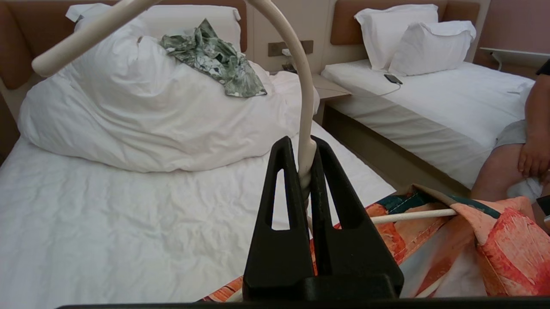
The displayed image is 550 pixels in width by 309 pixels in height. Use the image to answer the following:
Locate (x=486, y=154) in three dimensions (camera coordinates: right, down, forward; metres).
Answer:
(0.906, -0.026, 1.193)

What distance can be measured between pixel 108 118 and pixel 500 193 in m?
1.435

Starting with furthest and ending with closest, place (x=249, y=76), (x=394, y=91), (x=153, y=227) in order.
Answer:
(x=394, y=91) > (x=249, y=76) > (x=153, y=227)

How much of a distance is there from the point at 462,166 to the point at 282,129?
0.890 metres

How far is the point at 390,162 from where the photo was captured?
171.8cm

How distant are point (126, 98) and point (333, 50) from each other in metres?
1.603

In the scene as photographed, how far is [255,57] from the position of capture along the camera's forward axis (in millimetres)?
1834

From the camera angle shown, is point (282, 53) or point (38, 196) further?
point (282, 53)

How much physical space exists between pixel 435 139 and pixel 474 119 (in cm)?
19.8

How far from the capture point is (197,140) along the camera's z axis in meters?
0.899

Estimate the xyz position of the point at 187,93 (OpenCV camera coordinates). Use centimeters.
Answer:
(-28.0, -21.0, 88.1)

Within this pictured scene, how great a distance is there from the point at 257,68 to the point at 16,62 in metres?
0.991

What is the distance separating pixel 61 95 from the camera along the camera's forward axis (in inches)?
36.59

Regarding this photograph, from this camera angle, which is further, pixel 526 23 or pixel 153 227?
pixel 526 23

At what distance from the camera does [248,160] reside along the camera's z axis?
98.9cm

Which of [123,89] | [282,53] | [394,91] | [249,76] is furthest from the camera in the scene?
[282,53]

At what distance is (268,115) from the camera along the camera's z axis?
3.305 ft

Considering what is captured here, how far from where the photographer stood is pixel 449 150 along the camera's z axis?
52.22 inches

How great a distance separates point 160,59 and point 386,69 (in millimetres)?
1568

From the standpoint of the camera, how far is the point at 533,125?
1.069 meters

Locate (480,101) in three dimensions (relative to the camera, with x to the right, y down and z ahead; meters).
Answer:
(1.122, -0.320, 1.517)

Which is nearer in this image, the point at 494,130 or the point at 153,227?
the point at 153,227

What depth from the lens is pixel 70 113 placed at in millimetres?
912
